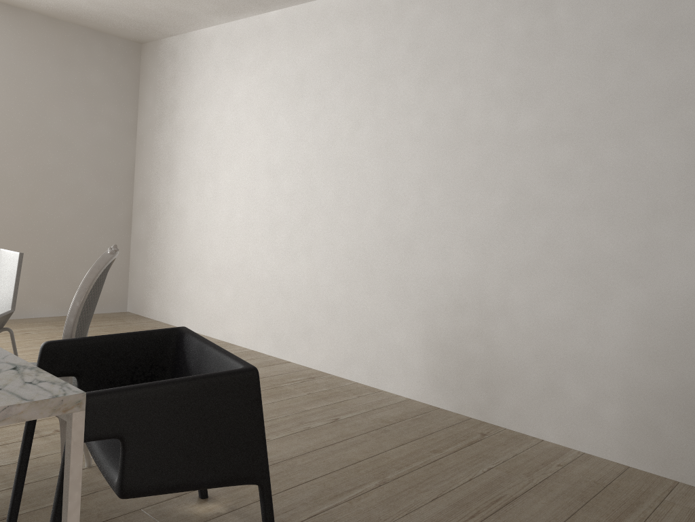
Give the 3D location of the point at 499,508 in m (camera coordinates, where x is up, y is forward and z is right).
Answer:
(-0.88, 2.14, 0.54)

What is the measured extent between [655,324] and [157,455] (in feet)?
6.96

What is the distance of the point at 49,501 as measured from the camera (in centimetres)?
193

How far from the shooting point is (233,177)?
14.6ft

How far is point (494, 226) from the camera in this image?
3.06m

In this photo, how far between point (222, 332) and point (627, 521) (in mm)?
3118

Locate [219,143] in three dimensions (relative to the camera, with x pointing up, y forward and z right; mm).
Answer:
(892, 4560, -969)

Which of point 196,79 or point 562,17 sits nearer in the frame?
point 562,17

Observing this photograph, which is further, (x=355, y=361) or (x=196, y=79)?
(x=196, y=79)

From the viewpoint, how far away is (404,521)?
78.2 inches

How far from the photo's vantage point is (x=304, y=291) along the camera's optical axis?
3.96 meters

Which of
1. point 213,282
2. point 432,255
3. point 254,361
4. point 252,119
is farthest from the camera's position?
point 213,282

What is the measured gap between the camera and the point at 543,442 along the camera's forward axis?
9.39ft

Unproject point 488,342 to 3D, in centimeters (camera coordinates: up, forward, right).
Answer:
(-42, 308, 72)

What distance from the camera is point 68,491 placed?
4.02 ft

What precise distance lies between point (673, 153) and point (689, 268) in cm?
49

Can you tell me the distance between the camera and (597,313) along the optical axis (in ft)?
8.94

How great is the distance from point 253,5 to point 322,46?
2.10 feet

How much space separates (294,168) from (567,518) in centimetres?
269

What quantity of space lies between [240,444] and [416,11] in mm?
2726

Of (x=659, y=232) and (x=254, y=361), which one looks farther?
(x=254, y=361)

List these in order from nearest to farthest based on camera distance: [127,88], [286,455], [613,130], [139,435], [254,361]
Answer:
[139,435] < [286,455] < [613,130] < [254,361] < [127,88]

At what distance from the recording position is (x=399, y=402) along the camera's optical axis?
3324 mm
